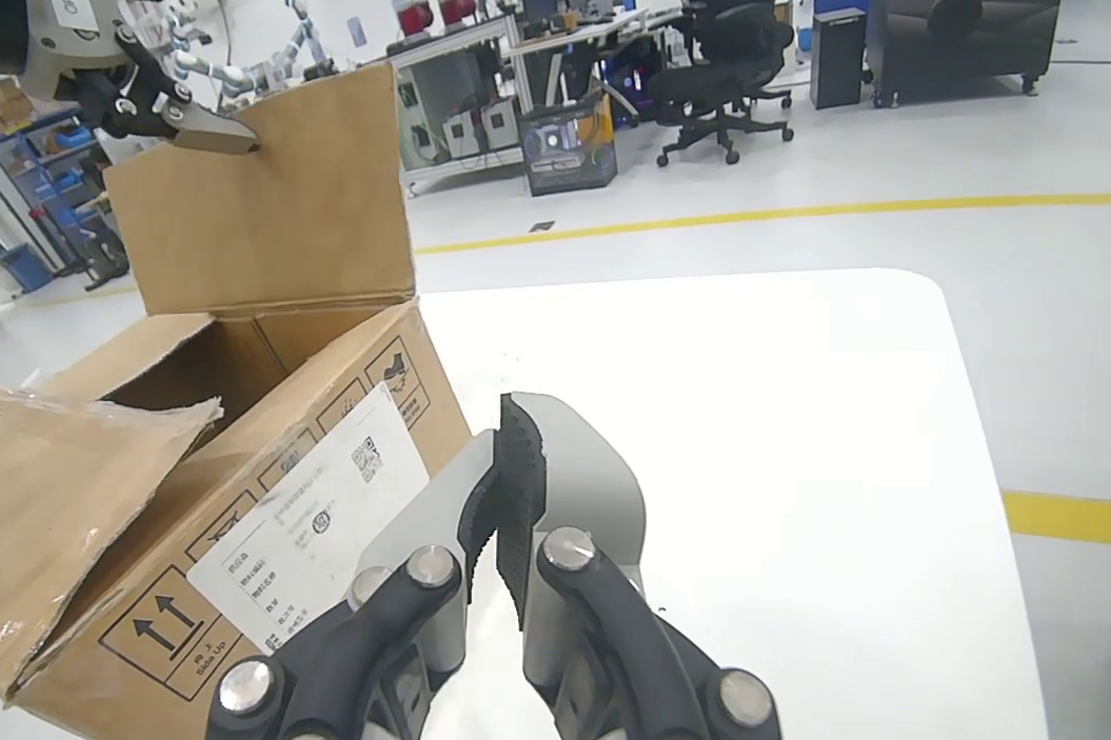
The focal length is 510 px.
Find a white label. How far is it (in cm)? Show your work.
Pixel: (284, 562)
Endpoints: (230, 619), (411, 437)
Size in pixels = sqrt((411 - 230)^2 + (619 - 437)^2) = 257 px
Physical size: about 12.3 cm
Distance = focal length * physical size / size in pixels = 510 * 12.3 / 257 = 24.4 cm
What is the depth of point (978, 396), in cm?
108.6
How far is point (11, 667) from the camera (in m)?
0.154
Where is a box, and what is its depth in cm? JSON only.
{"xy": [50, 527], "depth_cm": 19.8}
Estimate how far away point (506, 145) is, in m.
3.152
